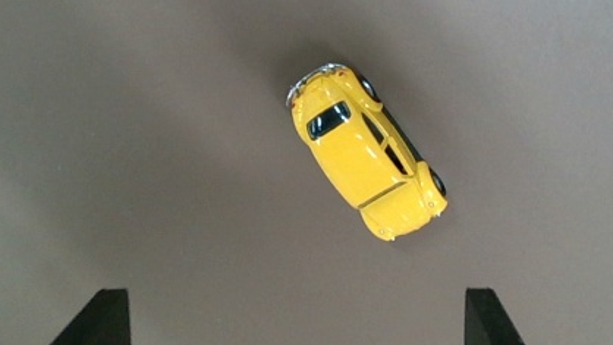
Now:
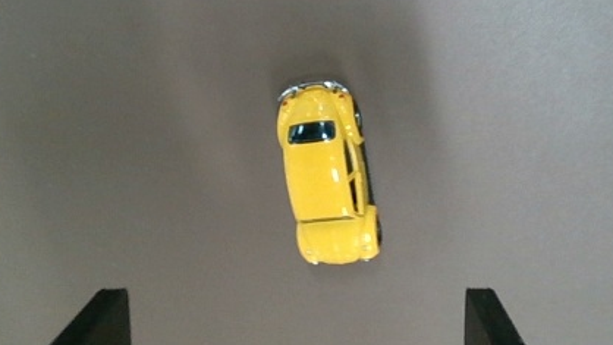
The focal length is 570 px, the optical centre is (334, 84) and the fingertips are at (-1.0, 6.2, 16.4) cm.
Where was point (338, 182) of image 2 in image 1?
[375, 156]
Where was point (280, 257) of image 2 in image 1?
[362, 245]
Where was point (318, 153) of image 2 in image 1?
[344, 136]
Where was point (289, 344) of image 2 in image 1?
[408, 322]
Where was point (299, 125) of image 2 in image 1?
[316, 118]
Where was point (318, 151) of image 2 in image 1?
[343, 135]
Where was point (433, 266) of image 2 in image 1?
[508, 192]
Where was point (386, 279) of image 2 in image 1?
[469, 224]
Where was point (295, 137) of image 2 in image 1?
[316, 131]
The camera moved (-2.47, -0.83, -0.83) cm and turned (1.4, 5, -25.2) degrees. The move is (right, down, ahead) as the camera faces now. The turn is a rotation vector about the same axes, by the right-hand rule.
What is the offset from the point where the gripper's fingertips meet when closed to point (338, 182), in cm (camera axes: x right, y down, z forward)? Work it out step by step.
In image 1: (375, 156)
Lens distortion: small
With the camera's turn undone = (375, 156) rotated by (-1.4, -5, 25.2) degrees = (289, 170)
Disparity in x = 289 − 338 = -49 px
Pixels from centre = 289 − 334 = -45 px
Depth = (focal length × move right − pixels from centre × move ahead) ÷ disparity = (570 × (-2.47) − (-45) × (-0.83)) ÷ (-49) = (-1407.9 − 37.35) ÷ (-49) = -1445.25 ÷ (-49) = 29.5 cm
Right of the camera = (x − centre x) × depth ÷ focal length = (338 − 334) × 29.5 ÷ 570 = 0.2 cm
Down from the camera = (y − centre y) × depth ÷ focal length = (182 − 84) × 29.5 ÷ 570 = 5.1 cm
From the fingertips = (right, down, depth) − fingertips = (0.2, 5.1, 29.5) − (-1.0, 6.2, 16.4) = (1.2, -1.1, 13.1) cm
If I closed now, would that point be between the fingertips? no
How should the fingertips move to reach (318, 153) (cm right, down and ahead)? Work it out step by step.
In image 1: (344, 136)
Lens distortion: small
With the camera's turn undone = (344, 136) rotated by (-1.4, -5, 25.2) degrees = (269, 138)
Disparity in x = 269 − 318 = -49 px
Pixels from centre = 269 − 334 = -65 px
Depth = (focal length × move right − pixels from centre × move ahead) ÷ disparity = (570 × (-2.47) − (-65) × (-0.83)) ÷ (-49) = (-1407.9 − 53.95) ÷ (-49) = -1461.85 ÷ (-49) = 29.8 cm
Right of the camera = (x − centre x) × depth ÷ focal length = (318 − 334) × 29.8 ÷ 570 = -0.8 cm
Down from the camera = (y − centre y) × depth ÷ focal length = (153 − 84) × 29.8 ÷ 570 = 3.6 cm
From the fingertips = (right, down, depth) − fingertips = (-0.8, 3.6, 29.8) − (-1.0, 6.2, 16.4) = (0.2, -2.6, 13.4) cm
If I closed now, would that point be between the fingertips? no
